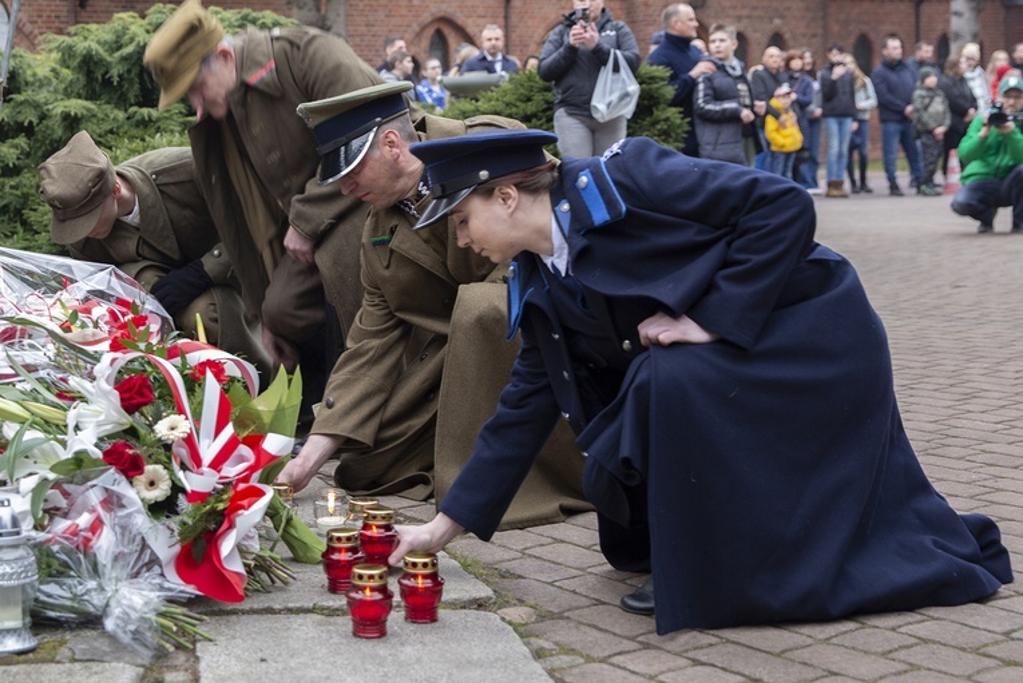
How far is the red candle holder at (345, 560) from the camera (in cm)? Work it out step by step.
Opposite edges: (343, 527), (343, 594)
True size ≈ 16.8 cm
Size in pixels = 594 − 527 = 67 px
Focal length ≈ 1530 px
Depth = focal length × true size / size in pixels = 1530 × 16.8 / 67 = 383.6 cm
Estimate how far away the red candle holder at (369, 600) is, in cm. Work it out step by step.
Opposite edges: (373, 563), (365, 638)
True size ≈ 17.1 cm
Size in pixels = √((373 − 365)² + (638 − 563)²) = 75 px
Depth = focal length × true size / size in pixels = 1530 × 17.1 / 75 = 348.8 cm
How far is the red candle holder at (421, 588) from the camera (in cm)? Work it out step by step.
Opposite edges: (420, 553), (420, 623)
True size ≈ 16.6 cm
Size in pixels = 623 − 553 = 70 px
Depth = focal length × true size / size in pixels = 1530 × 16.6 / 70 = 362.8 cm
